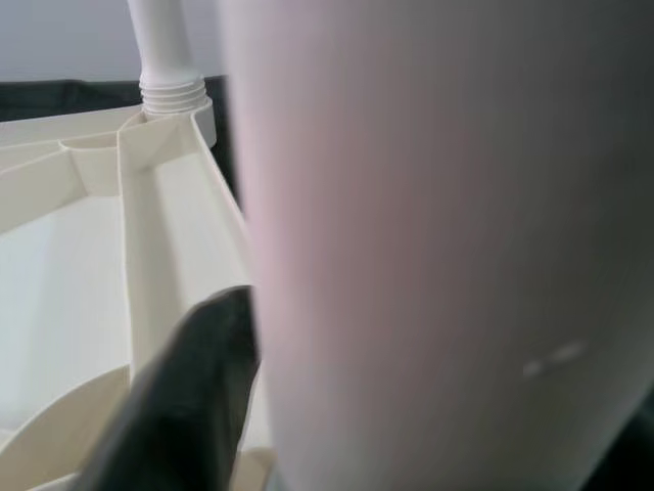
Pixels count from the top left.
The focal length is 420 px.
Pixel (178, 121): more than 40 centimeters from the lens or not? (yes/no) no
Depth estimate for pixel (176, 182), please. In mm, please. 284 millimeters
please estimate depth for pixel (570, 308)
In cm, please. 7.4 centimeters
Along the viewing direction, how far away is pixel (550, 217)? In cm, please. 6.9 centimeters
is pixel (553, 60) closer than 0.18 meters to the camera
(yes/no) yes
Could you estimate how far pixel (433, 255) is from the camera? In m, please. 0.065 meters
